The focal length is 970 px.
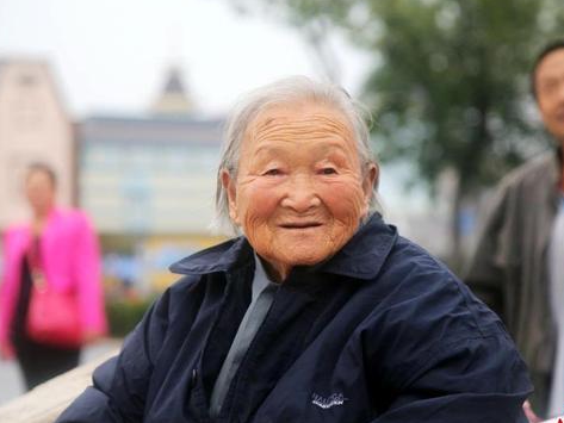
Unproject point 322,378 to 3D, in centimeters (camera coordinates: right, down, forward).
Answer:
(7, 29, 168)

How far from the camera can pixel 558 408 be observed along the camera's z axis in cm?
320

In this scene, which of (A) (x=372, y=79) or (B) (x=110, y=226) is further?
(A) (x=372, y=79)

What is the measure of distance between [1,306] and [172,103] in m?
12.5

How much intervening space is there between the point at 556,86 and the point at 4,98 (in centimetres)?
1324

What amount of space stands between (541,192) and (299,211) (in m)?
1.86

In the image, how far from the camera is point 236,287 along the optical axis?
6.38 feet

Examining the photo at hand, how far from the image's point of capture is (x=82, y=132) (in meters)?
15.4

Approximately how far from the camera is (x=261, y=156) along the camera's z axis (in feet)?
6.19

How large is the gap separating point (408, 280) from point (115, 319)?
15.3 metres

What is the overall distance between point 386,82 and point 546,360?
708 inches

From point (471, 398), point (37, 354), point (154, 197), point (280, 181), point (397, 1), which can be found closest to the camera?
point (471, 398)

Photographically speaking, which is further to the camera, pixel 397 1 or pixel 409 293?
pixel 397 1

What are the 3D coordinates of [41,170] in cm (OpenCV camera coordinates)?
(-135, -23, 547)

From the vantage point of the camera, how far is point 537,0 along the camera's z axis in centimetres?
1951

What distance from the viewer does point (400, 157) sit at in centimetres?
2225

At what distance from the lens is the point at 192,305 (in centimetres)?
199

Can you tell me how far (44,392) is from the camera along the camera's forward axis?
255cm

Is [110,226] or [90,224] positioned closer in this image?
[90,224]

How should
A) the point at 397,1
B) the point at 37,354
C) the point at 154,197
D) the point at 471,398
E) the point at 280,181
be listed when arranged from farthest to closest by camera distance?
the point at 397,1 > the point at 154,197 > the point at 37,354 > the point at 280,181 > the point at 471,398

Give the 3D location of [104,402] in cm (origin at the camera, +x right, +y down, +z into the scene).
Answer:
(-36, 39, 200)

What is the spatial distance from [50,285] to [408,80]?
16.0 metres

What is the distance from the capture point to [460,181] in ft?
70.1
